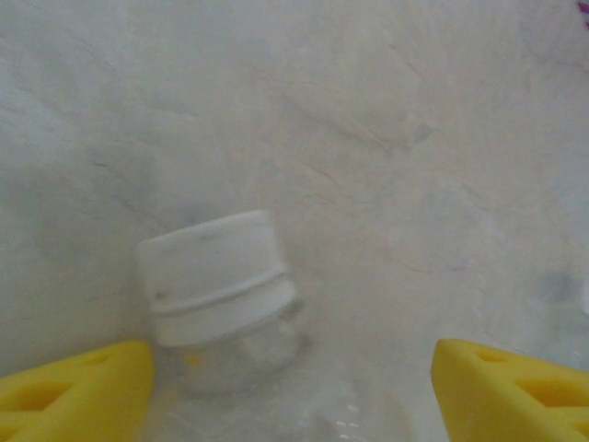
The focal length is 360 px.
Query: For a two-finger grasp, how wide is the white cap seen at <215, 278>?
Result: around 3.8 centimeters
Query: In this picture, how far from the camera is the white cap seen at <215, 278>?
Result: around 9.9 centimeters
